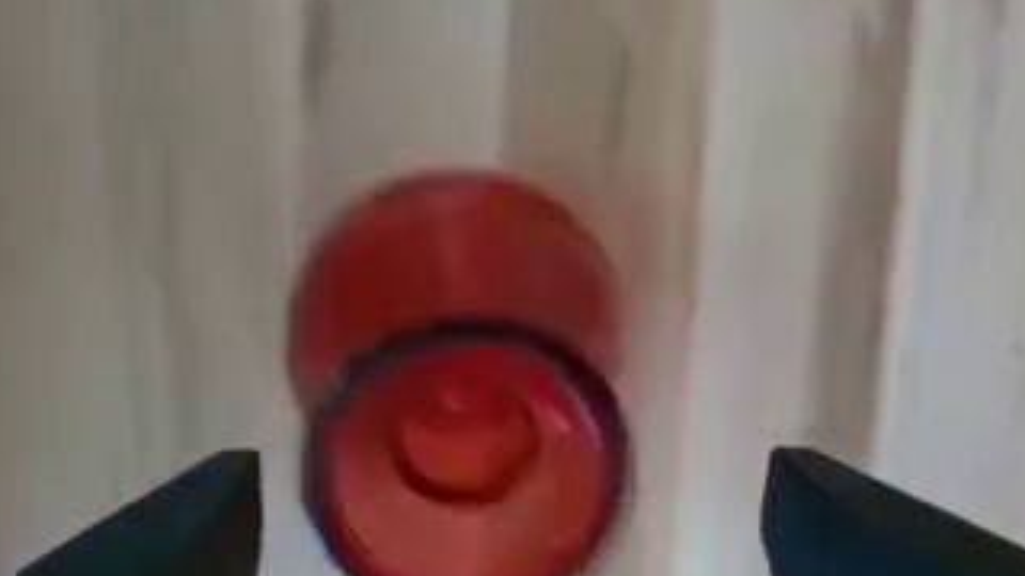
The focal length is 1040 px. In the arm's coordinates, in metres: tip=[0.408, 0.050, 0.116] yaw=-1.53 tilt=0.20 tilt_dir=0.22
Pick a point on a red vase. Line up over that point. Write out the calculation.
Red vase: at (472, 452)
Spot straight below the gripper: (517, 427)
Error right in the image ≈ -0.006 m
Error up in the image ≈ -0.005 m
Image right, in the arm's axes = (cos(yaw), sin(yaw)) = (cos(-1.53), sin(-1.53)) = (0.041, -0.999)
Image up, in the arm's axes = (-sin(yaw), cos(yaw)) = (0.999, 0.041)
Move = error right × image right + error up × image up = -0.006 × (0.041, -0.999) + (-0.005) × (0.999, 0.041) = (-0.005, 0.006) m
Goal = tip + move = (0.408, 0.050) + (-0.005, 0.006) = (0.403, 0.056) m
Length of the move = √((-0.005)² + 0.006²) = 0.008 m
Lined up already (within 0.02 m)? 0.008 < 0.02, so yes
